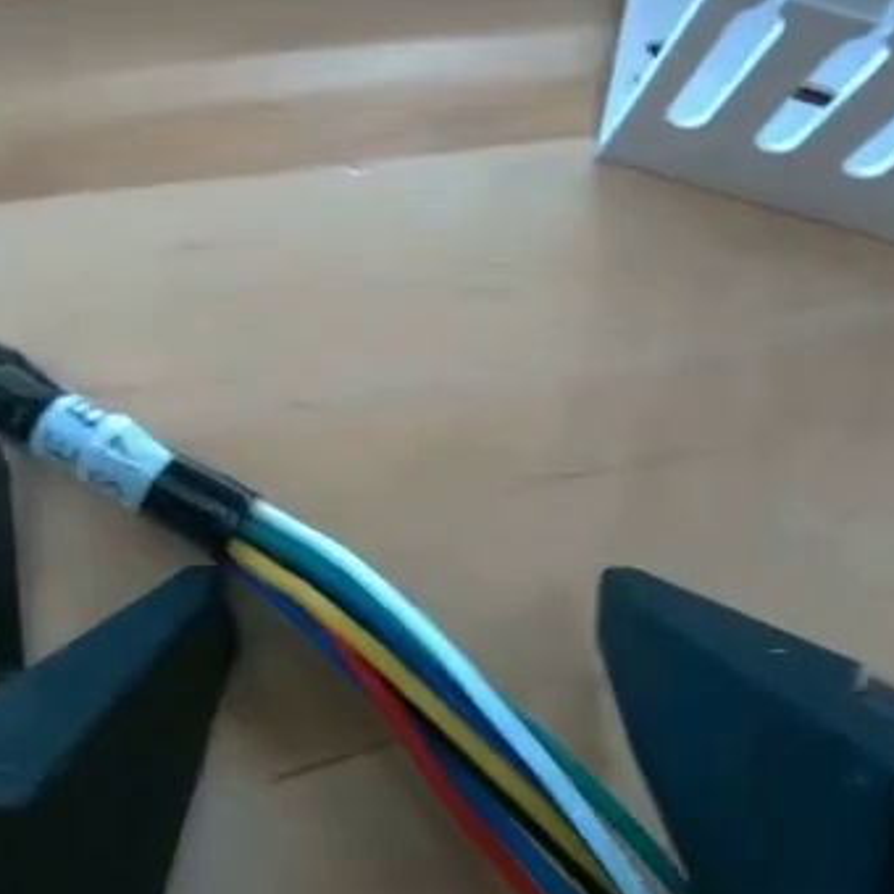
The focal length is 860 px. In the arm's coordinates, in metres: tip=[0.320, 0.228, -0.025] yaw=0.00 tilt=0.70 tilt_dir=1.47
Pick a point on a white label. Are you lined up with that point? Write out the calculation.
White label: at (90, 437)
Going straight down, the gripper lands at: (405, 605)
Offset right in the picture: about -0.039 m
Offset up in the picture: about 0.017 m
Picture right, in the arm's axes = (cos(yaw), sin(yaw)) = (cos(0.00), sin(0.00)) = (1.000, 0.000)
Picture up, in the arm's axes = (-sin(yaw), cos(yaw)) = (0.000, 1.000)
Move = offset right * picture right + offset up * picture up = -0.039 * (1.000, 0.000) + 0.017 * (0.000, 1.000) = (-0.039, 0.017) m
Target = tip + move = (0.320, 0.228) + (-0.039, 0.017) = (0.281, 0.245) m
Distance to move = sqrt((-0.039)^2 + 0.017^2) = 0.043 m
Lined up (within 0.02 m)? 0.043 >= 0.02, so no
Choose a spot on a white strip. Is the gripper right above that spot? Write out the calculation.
White strip: at (264, 511)
Going straight down, the gripper lands at: (405, 605)
Offset right in the picture: about -0.019 m
Offset up in the picture: about 0.010 m
Picture right, in the arm's axes = (cos(yaw), sin(yaw)) = (cos(0.00), sin(0.00)) = (1.000, 0.000)
Picture up, in the arm's axes = (-sin(yaw), cos(yaw)) = (0.000, 1.000)
Move = offset right * picture right + offset up * picture up = -0.019 * (1.000, 0.000) + 0.010 * (0.000, 1.000) = (-0.019, 0.010) m
Target = tip + move = (0.320, 0.228) + (-0.019, 0.010) = (0.301, 0.238) m
Distance to move = sqrt((-0.019)^2 + 0.010^2) = 0.021 m
Lined up (within 0.02 m)? 0.021 >= 0.02, so no
